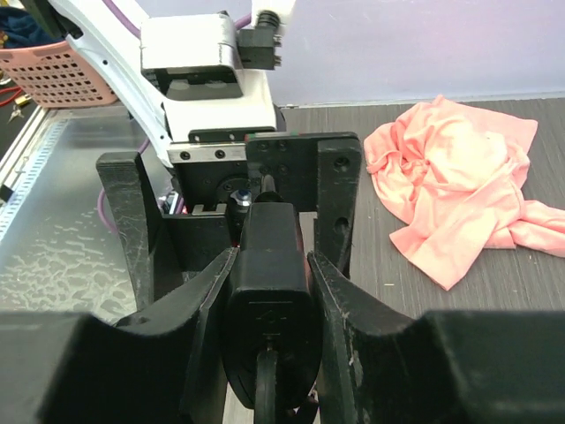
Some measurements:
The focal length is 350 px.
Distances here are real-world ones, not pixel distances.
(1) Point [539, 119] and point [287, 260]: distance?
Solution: 729 millimetres
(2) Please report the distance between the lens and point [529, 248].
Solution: 503 millimetres
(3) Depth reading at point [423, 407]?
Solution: 42 millimetres
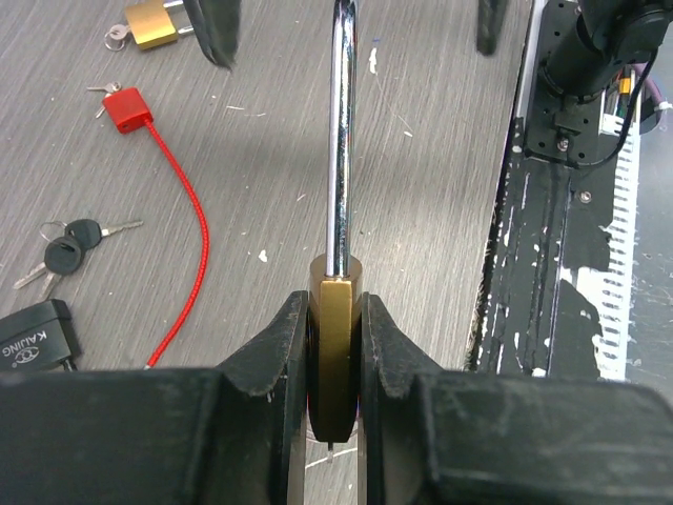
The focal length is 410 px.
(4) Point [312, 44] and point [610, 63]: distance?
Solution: 278 millimetres
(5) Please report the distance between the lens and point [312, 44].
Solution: 428 millimetres
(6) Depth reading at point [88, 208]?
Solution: 365 millimetres
